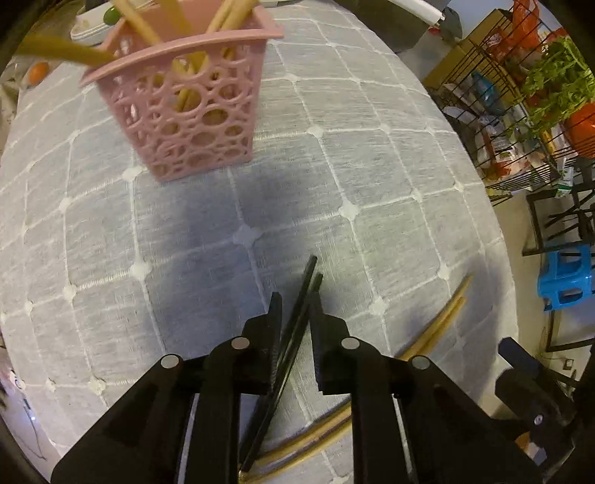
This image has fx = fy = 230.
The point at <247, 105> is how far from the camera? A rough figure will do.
10 cm

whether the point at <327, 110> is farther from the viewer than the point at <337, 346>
yes

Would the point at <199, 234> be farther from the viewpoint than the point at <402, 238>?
no

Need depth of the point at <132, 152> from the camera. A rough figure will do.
13 cm

